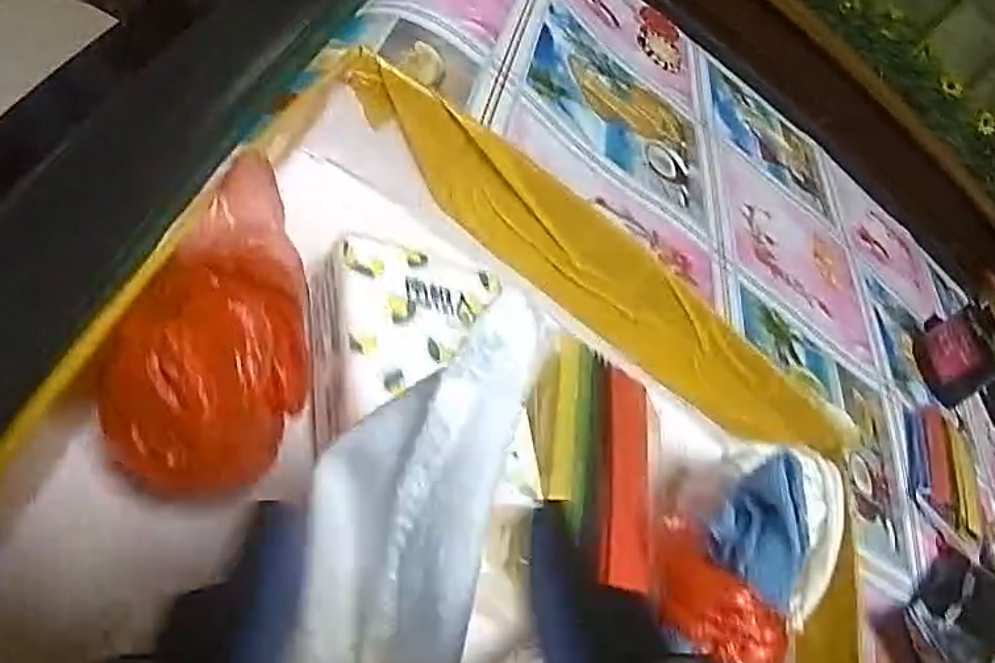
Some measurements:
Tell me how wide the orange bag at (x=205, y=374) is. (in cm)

~4.0 cm

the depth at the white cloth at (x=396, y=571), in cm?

~11.2 cm

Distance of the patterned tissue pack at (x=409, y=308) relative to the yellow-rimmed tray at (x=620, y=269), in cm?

~8.9 cm

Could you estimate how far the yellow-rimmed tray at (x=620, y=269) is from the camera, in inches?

~10.2 in

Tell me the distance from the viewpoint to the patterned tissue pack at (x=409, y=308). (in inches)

~8.1 in

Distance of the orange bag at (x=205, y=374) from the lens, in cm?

~14.5 cm

